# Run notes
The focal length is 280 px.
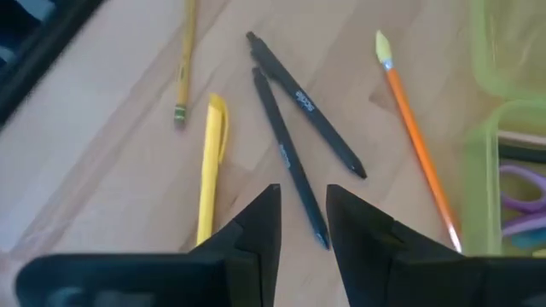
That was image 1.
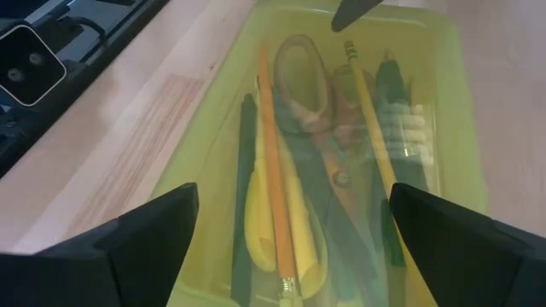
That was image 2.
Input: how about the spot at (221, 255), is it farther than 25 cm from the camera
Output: No
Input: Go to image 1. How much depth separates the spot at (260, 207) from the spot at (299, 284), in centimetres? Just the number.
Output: 10.8
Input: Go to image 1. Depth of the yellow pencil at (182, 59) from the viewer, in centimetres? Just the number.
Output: 21.5
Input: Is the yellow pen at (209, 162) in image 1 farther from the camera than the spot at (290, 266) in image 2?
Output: Yes
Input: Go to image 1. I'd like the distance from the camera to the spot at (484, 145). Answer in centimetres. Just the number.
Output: 18.8
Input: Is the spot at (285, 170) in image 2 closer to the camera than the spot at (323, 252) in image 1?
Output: Yes
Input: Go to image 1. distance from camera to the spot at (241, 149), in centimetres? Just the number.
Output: 20.5
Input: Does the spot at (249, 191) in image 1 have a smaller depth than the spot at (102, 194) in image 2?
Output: No
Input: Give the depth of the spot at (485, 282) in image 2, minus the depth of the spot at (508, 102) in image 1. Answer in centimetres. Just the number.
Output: -14.5
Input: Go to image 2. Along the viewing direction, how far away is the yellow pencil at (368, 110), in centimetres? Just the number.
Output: 19.2
